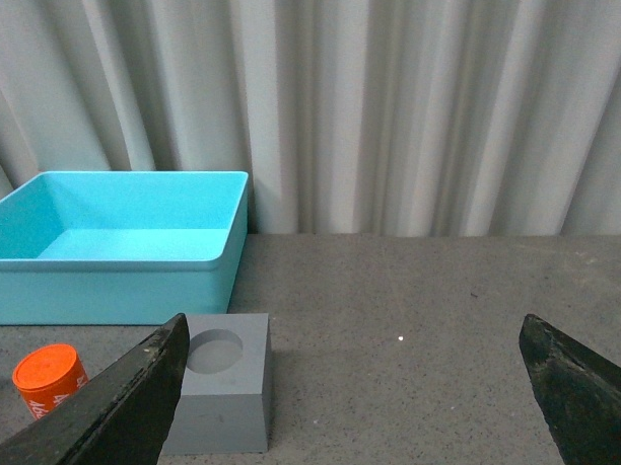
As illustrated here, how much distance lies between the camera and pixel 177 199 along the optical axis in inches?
25.07

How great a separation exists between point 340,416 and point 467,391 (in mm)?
130

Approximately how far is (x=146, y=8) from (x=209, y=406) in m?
0.501

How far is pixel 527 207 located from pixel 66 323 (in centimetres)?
69.1

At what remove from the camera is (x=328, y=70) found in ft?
1.838

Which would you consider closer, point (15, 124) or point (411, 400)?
point (411, 400)

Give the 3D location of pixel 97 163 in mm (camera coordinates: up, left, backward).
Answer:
(106, 326, -618)

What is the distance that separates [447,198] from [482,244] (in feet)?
0.303

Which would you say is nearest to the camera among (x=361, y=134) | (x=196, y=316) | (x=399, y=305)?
(x=196, y=316)

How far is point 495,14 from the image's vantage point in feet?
1.734

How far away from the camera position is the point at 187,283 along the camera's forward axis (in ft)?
1.422

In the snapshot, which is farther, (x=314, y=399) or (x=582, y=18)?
(x=582, y=18)

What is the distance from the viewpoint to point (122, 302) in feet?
1.479

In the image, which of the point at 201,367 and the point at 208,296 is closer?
the point at 201,367

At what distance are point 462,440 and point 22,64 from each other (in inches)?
26.39

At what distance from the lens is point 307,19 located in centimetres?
53.5

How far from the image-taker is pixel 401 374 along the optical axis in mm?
414

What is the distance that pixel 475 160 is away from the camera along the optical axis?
618 mm

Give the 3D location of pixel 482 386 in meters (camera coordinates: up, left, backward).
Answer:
(-0.155, -0.173, -0.401)

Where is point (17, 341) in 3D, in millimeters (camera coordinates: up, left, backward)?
(-124, 331, -454)

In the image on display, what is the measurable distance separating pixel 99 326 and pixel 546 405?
0.495 meters

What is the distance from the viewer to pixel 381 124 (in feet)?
1.983

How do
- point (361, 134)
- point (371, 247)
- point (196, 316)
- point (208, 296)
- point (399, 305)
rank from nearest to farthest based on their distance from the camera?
point (196, 316) < point (208, 296) < point (399, 305) < point (361, 134) < point (371, 247)
